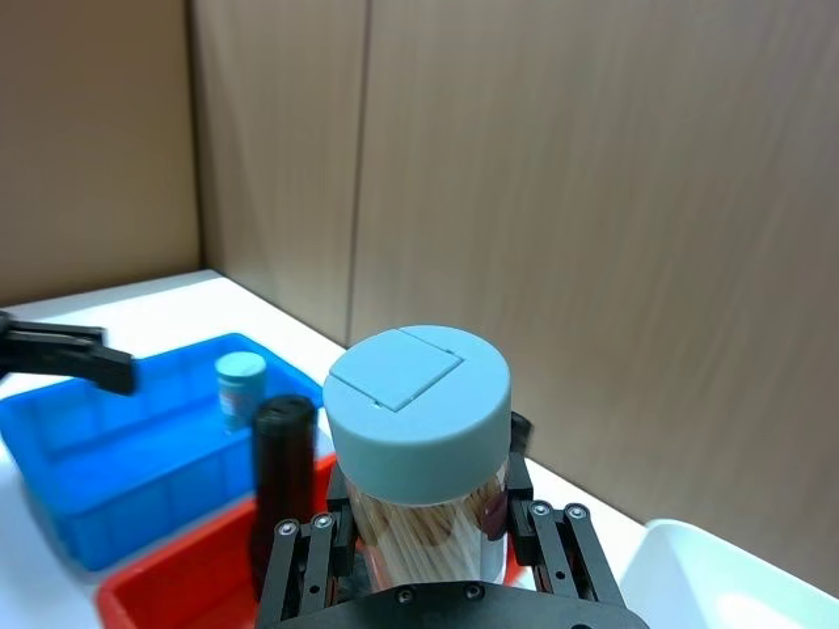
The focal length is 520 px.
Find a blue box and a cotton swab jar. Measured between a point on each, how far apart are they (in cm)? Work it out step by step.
Blue box: at (121, 471), depth ≈ 48.6 cm
Cotton swab jar: at (414, 396), depth ≈ 12.3 cm
Gap across the image ≈ 30.9 cm
Depth gap = 48.6 - 12.3 = 36.3 cm
Distance = sqrt(gap across the image^2 + depth gap^2) = sqrt(30.9^2 + 36.3^2) = 47.7 cm
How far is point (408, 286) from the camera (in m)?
0.64
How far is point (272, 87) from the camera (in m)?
0.70
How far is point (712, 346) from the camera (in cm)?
42.0
